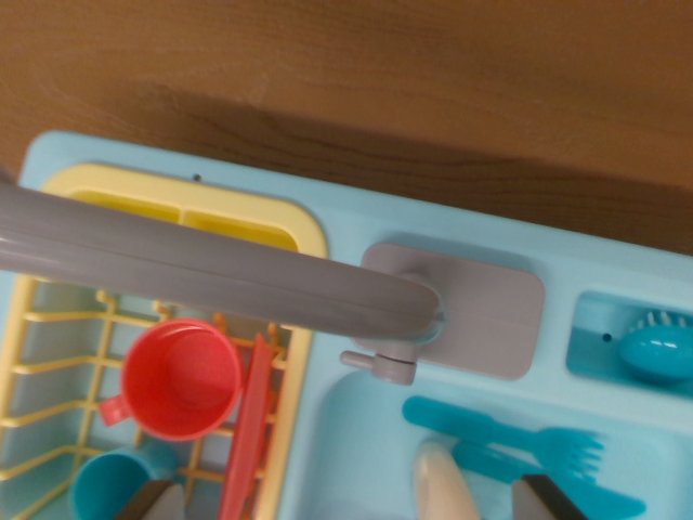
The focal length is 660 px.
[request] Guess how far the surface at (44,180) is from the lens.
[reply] The camera is 33.2 cm from the surface at (44,180).
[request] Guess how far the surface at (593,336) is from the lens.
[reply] The camera is 35.3 cm from the surface at (593,336).
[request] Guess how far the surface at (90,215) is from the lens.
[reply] The camera is 13.5 cm from the surface at (90,215).
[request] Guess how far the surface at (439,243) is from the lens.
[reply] The camera is 31.5 cm from the surface at (439,243).
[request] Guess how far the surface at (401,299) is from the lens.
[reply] The camera is 16.6 cm from the surface at (401,299).
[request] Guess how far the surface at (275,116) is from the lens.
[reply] The camera is 42.3 cm from the surface at (275,116).
